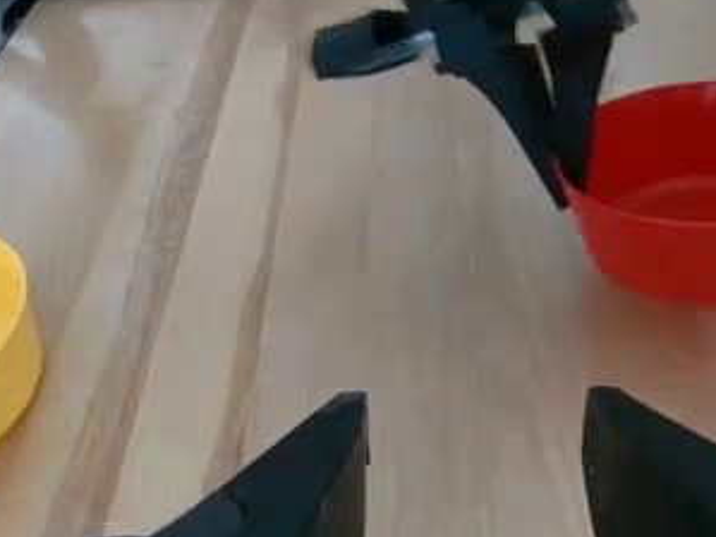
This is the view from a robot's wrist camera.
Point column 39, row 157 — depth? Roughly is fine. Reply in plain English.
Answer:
The distance from the camera to point column 39, row 157 is 19 in.
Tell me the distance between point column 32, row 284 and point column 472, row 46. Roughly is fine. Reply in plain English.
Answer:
Measured in 3D, the distance from point column 32, row 284 to point column 472, row 46 is 10 in.
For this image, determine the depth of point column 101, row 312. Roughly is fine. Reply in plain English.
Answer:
The z-distance from the camera to point column 101, row 312 is 15 in.
